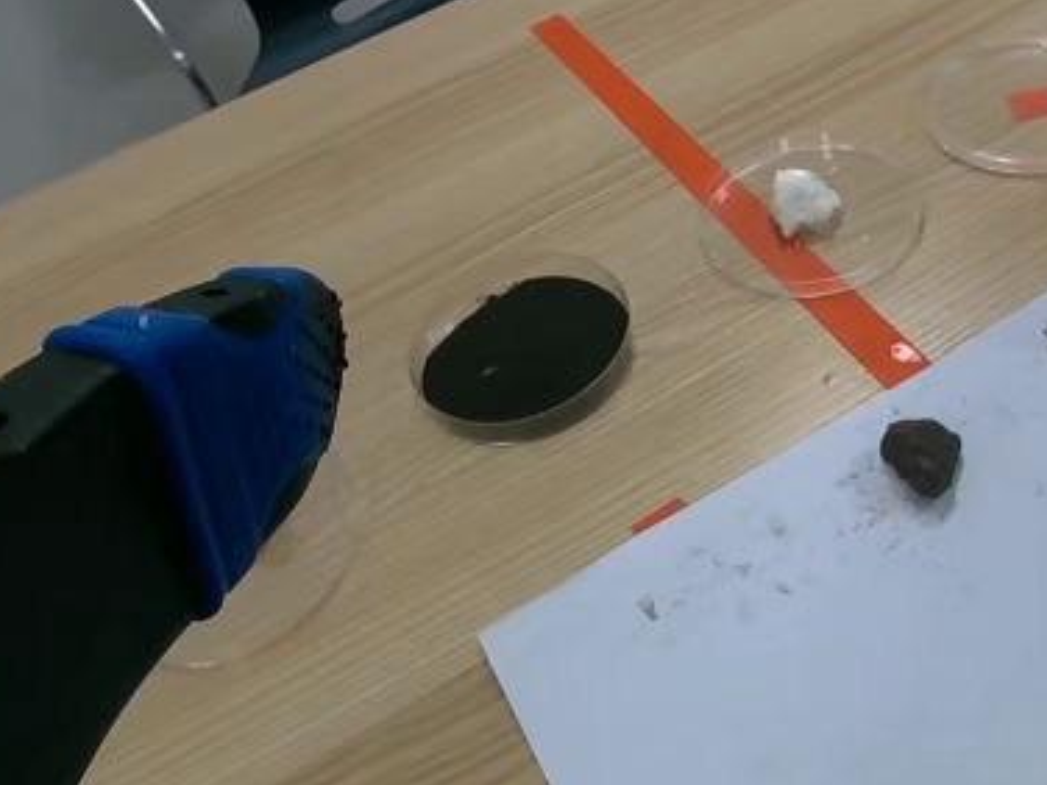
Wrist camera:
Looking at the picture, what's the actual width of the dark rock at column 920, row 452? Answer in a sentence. To grasp the dark rock at column 920, row 452, the gripper must open about 25 mm.
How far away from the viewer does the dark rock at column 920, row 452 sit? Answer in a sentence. Seen from the camera, the dark rock at column 920, row 452 lies at a depth of 349 mm.
